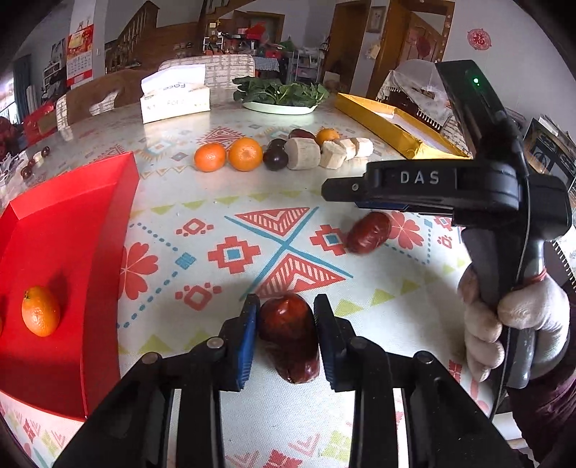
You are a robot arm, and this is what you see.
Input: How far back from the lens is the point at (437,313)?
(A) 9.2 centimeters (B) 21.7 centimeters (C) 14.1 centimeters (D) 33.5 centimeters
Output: C
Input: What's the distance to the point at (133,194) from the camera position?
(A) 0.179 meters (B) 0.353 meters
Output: A
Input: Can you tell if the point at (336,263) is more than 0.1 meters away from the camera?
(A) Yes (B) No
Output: A
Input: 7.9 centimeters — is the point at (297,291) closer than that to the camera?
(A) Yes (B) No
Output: B
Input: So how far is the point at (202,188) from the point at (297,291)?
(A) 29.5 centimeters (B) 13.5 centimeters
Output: B
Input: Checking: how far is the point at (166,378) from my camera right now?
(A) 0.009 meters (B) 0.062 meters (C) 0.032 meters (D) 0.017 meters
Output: B
